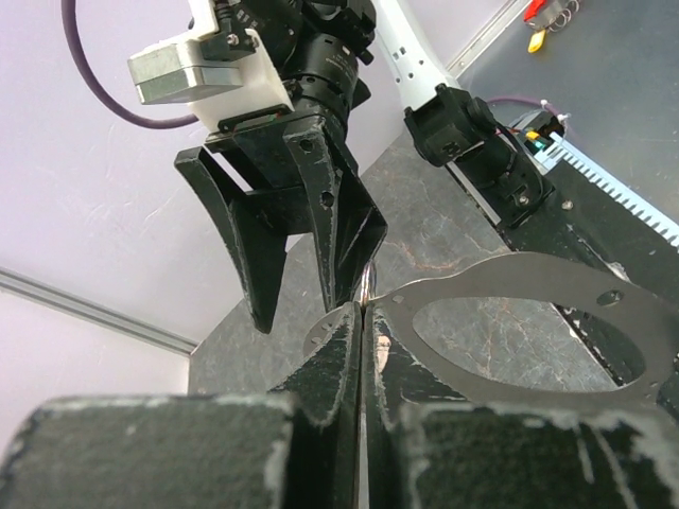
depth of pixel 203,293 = 101.6 centimetres
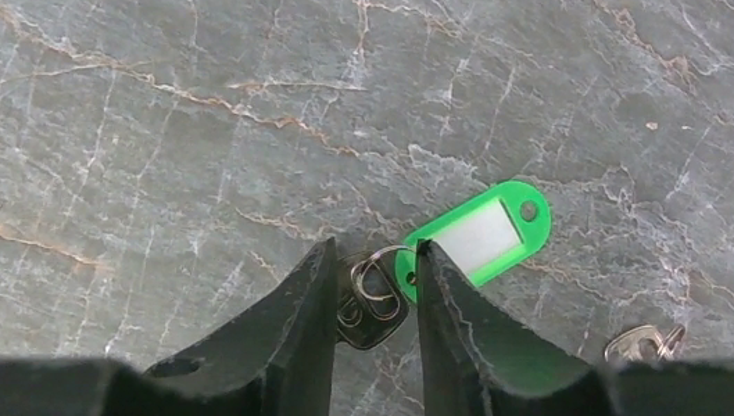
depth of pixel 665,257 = 17.9 centimetres
